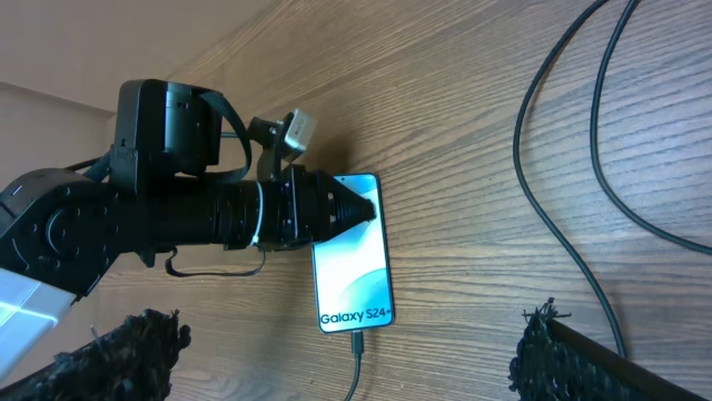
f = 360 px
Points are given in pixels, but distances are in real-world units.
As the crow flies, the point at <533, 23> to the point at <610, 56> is 0.070 m.
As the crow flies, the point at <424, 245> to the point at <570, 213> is 0.129 m.
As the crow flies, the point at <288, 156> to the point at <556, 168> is 0.237 m.
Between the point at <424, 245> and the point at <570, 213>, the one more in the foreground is the point at <570, 213>.
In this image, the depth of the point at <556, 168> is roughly 0.293 m.
